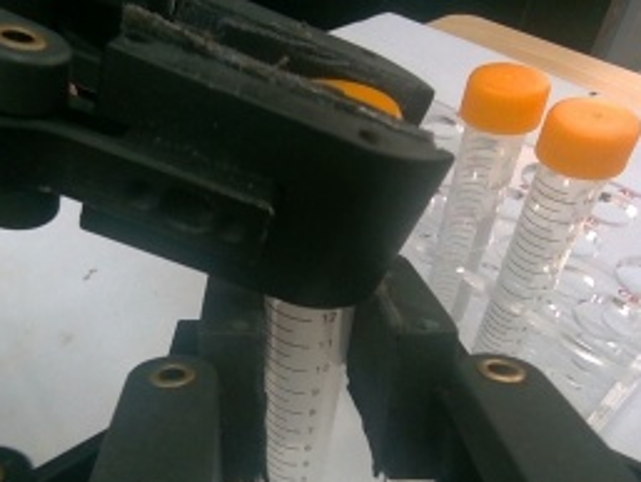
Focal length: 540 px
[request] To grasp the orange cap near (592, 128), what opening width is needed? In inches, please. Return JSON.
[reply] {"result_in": 0.8}
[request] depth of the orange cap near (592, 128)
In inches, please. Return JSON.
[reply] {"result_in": 4.9}
